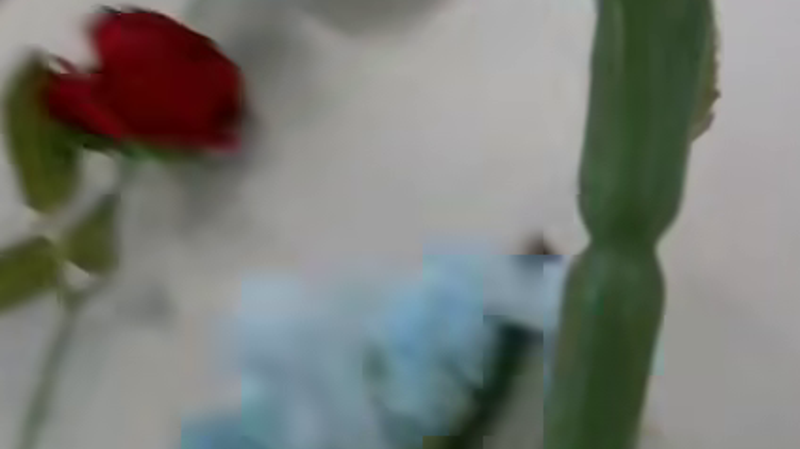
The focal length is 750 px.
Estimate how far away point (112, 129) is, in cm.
33.0
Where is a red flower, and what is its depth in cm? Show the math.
Location: (146, 78)
Edge pixels: (134, 144), (162, 15)
Apparent size = √((162 - 134)² + (144 - 15)²) = 132 px
True size ≈ 5.9 cm
Distance from the camera = focal length · true size / apparent size = 750 · 5.9 / 132 = 33.5 cm
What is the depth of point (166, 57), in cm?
32.6
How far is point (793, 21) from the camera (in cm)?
27.1
